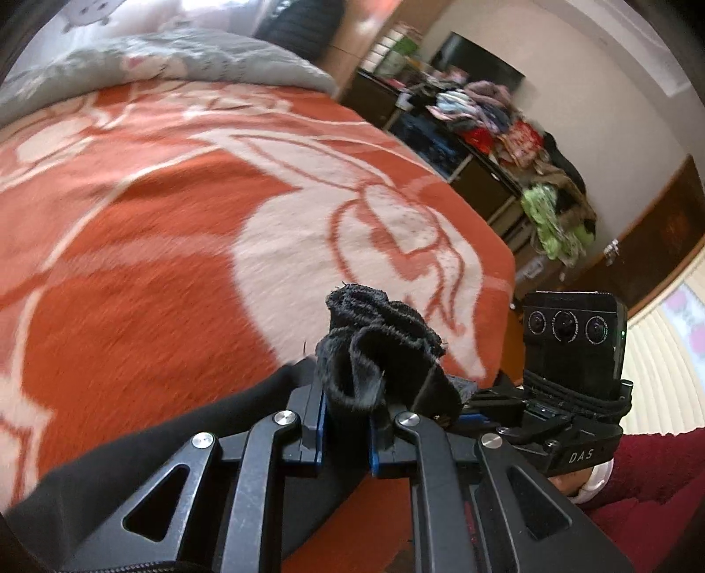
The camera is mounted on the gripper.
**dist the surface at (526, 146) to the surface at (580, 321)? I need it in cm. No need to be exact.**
195 cm.

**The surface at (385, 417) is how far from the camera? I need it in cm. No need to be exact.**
8 cm.

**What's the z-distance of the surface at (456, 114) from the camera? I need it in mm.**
1351 mm.

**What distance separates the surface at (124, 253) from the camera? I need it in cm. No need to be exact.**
25 cm.

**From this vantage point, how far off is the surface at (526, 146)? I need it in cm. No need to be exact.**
135 cm.

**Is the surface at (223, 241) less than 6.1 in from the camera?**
Nope.

